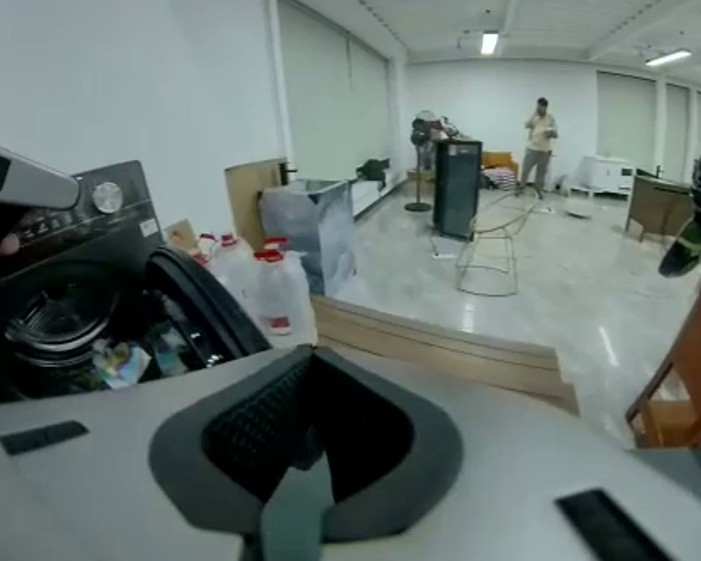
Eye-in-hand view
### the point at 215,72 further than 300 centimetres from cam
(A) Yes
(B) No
B

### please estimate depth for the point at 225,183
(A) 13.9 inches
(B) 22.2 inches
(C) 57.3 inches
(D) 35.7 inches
C

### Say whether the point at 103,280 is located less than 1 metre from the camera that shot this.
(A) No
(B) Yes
B

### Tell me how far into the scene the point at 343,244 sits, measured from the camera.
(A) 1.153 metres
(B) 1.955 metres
B

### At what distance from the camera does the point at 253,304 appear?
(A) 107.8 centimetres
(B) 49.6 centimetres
A

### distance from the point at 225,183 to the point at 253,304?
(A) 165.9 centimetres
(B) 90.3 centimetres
B

